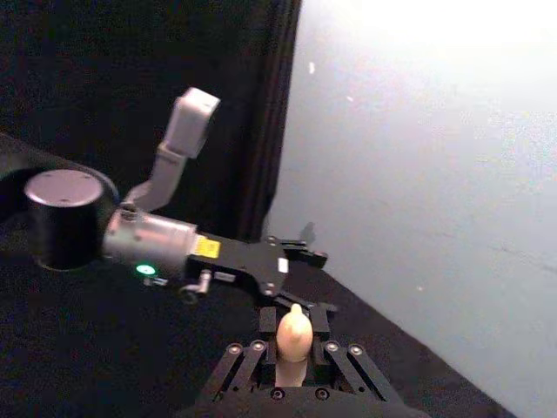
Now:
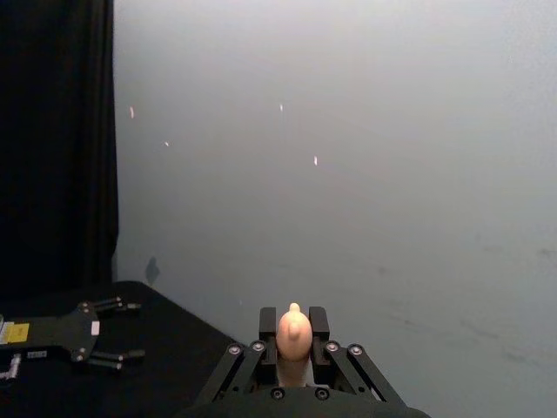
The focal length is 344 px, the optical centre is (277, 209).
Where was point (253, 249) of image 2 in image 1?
[454, 223]
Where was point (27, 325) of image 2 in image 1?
[218, 243]
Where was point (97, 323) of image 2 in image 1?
[284, 261]
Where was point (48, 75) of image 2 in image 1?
[239, 28]
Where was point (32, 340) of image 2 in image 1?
[222, 260]
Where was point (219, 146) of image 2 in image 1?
[424, 95]
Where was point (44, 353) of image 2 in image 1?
[232, 277]
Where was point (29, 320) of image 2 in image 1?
[219, 239]
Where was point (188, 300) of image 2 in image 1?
[346, 273]
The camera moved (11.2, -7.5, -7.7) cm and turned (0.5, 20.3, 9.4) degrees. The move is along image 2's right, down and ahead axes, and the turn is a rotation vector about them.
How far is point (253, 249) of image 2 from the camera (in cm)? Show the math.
Same point in image 1: (454, 223)
Lens distortion: small
With the camera's turn undone = (454, 223) rotated by (-0.5, -20.3, -9.4) degrees = (319, 208)
Disparity in x = 319 - 253 = 66 px
Pixels from centre = 319 - 277 = 42 px
Depth = (focal length * move right - pixels from centre * move ahead) / disparity = (344 * 11.2 - 42 * (-7.7)) / 66 = (3852.8 - (-323.4)) / 66 = 4176.2 / 66 = 63.3 cm
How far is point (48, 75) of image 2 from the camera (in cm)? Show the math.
Same point in image 1: (239, 28)
Lens distortion: small
With the camera's turn undone = (239, 28) rotated by (-0.5, -20.3, -9.4) degrees = (71, 29)
Disparity in y = 29 - 75 = -46 px
Pixels from centre = 29 - 209 = -180 px
Depth = (focal length * move down - pixels from centre * move ahead) / disparity = (344 * (-7.5) - (-180) * (-7.7)) / (-46) = (-2580 - 1386) / (-46) = -3966 / (-46) = 86.2 cm
